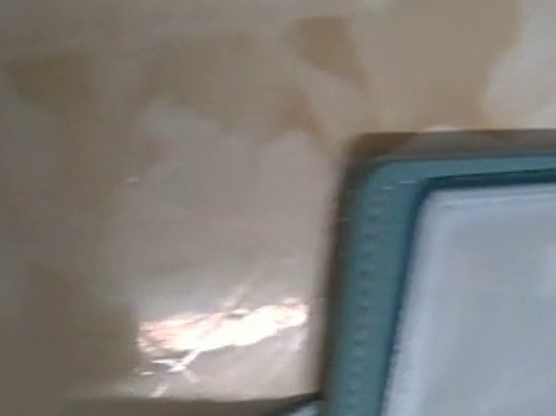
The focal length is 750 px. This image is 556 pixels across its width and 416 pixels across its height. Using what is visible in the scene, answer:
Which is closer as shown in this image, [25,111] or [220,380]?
[25,111]

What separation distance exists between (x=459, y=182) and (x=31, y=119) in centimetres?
6.4

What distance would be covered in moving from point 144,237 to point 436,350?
5.2cm

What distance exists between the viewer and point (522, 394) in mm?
135

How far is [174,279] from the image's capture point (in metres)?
0.105

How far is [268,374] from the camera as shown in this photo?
0.386 feet

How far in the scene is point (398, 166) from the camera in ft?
0.366

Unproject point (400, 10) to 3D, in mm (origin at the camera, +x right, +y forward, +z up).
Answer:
(17, 108, 27)

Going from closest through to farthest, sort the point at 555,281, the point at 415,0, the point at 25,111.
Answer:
the point at 25,111
the point at 415,0
the point at 555,281

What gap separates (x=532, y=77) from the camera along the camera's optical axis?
123 millimetres

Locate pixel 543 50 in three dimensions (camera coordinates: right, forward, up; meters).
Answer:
(0.042, 0.123, 0.025)

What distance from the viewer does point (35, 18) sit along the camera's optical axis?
3.38 inches

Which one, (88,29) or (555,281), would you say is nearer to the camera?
(88,29)

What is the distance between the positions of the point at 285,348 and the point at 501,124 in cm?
5.0

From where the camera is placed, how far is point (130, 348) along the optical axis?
10.5 cm

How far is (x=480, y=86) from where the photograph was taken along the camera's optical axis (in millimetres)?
119

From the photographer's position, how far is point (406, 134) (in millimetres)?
115

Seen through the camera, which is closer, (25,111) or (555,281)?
(25,111)

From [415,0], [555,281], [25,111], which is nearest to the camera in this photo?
[25,111]

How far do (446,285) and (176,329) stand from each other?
0.043 meters

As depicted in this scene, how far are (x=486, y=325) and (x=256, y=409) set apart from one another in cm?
4.1

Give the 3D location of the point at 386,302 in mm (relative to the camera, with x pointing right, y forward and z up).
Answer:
(17, 117, -15)
